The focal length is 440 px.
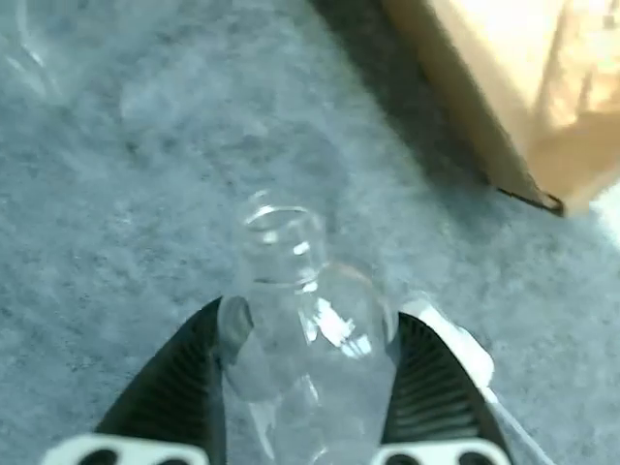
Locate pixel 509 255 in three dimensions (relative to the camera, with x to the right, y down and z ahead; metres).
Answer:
(0.080, 0.009, 0.185)

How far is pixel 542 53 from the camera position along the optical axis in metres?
0.169

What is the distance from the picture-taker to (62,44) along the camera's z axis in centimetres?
15.0

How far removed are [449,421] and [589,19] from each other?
16.5 centimetres

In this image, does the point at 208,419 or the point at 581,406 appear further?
the point at 581,406

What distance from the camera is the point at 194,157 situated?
163 mm

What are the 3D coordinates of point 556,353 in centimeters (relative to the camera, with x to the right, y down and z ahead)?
(10.7, 5.4, 19.8)

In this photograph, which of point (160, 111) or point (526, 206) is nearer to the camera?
point (160, 111)

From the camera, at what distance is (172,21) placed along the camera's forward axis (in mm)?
153

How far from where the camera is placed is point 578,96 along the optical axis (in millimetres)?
172

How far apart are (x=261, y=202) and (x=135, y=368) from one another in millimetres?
86

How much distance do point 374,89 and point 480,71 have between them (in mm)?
41

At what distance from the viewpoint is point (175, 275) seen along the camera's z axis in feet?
0.566

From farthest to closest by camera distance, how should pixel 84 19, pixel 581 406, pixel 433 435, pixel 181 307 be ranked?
1. pixel 581 406
2. pixel 181 307
3. pixel 84 19
4. pixel 433 435

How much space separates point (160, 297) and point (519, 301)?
0.151 m

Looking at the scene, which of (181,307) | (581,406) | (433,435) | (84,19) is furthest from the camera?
(581,406)

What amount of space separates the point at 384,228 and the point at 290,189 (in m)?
0.041

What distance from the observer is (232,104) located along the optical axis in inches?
6.31

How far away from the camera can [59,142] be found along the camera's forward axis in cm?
15.7

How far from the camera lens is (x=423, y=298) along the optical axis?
186 mm

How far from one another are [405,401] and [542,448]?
0.164 m

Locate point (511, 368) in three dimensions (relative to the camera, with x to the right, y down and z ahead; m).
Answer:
(0.086, 0.061, 0.198)

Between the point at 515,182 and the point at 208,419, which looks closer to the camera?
the point at 208,419
